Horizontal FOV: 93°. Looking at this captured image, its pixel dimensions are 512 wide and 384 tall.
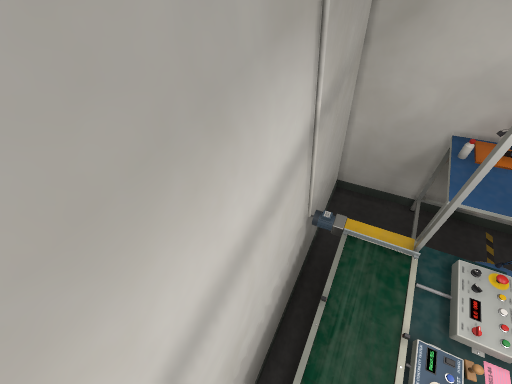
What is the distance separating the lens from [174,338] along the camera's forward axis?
46.6 cm

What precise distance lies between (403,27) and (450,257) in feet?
4.031

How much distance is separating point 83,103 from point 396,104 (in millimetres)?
1871

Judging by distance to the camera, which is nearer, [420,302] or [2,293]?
[2,293]

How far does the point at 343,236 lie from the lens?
1278 millimetres

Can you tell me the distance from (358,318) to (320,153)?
2.539 ft

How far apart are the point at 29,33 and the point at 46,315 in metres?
0.243

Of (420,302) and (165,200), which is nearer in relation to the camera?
(165,200)

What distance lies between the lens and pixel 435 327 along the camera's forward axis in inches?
39.24

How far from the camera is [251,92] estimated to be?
45.9 cm

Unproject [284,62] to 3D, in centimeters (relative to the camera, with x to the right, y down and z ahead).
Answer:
(6.4, -29.3, 55.1)

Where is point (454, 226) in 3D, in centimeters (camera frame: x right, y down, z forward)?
(167.2, 29.1, 205.3)

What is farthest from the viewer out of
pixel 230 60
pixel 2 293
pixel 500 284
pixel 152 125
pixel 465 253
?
pixel 465 253

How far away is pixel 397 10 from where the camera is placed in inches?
50.86

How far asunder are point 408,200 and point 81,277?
2.467m

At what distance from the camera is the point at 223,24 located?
33.9 cm

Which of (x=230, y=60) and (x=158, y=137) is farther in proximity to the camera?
(x=230, y=60)

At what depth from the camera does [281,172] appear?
0.763m

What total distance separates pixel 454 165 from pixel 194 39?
5.617 feet

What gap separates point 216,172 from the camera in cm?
43.1

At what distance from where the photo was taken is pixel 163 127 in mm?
297

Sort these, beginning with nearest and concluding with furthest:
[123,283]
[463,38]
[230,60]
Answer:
[123,283], [230,60], [463,38]

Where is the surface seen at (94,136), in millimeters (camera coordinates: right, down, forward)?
(-151, -52, 227)
